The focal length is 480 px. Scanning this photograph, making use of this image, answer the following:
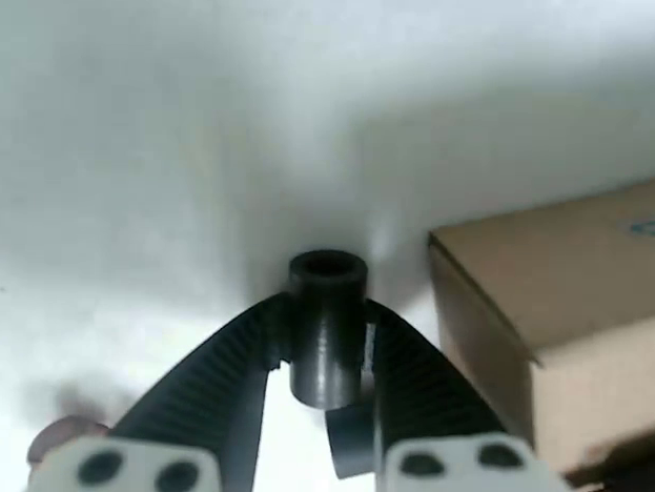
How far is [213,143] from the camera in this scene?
0.125 metres

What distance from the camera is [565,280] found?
0.112 metres

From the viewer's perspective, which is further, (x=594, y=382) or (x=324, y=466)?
(x=324, y=466)

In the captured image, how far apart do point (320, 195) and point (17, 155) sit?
0.079m

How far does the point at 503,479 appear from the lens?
0.240ft

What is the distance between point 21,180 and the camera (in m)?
0.125

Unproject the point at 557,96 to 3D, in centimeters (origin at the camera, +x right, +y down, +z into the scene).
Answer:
(6.3, -4.1, 13.0)

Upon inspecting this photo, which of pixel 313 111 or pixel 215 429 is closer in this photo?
pixel 215 429

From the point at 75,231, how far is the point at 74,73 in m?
0.042

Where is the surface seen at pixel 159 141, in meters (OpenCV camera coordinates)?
(-0.044, -0.027, 0.124)

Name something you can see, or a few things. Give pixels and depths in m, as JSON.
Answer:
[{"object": "black sleeve", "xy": [328, 337], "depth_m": 0.120}, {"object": "cardboard box", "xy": [561, 295], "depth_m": 0.107}]

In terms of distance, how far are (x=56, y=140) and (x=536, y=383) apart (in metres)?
0.126

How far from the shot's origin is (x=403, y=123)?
0.128 meters

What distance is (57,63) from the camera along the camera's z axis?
11.4 cm

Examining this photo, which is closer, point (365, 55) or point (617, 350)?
point (617, 350)

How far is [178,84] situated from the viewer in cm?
11.9

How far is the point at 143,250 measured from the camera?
0.135m
